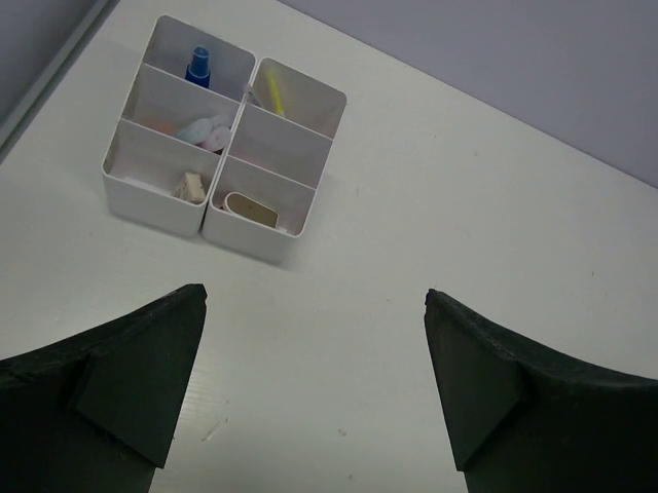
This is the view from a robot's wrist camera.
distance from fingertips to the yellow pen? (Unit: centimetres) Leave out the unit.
31.6

